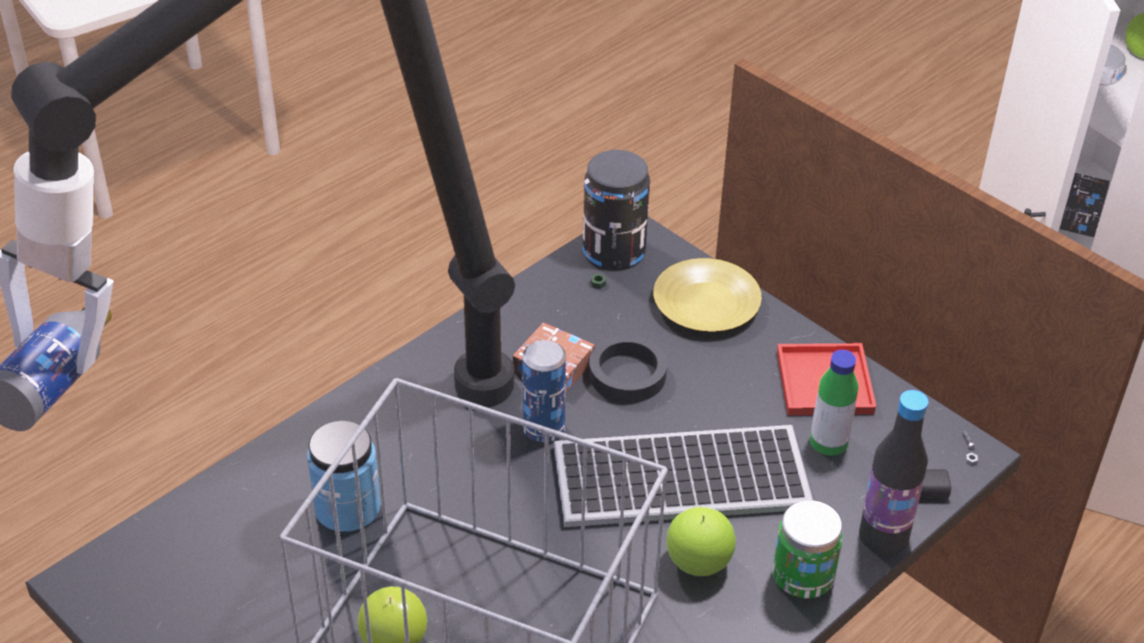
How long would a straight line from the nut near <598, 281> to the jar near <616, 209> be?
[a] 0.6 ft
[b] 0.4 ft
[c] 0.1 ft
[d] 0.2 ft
b
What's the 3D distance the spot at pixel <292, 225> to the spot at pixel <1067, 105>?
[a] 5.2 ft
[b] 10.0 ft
a
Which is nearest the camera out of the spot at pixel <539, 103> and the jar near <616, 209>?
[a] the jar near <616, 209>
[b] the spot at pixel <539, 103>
a
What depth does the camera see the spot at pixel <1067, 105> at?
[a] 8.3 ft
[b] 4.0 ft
a
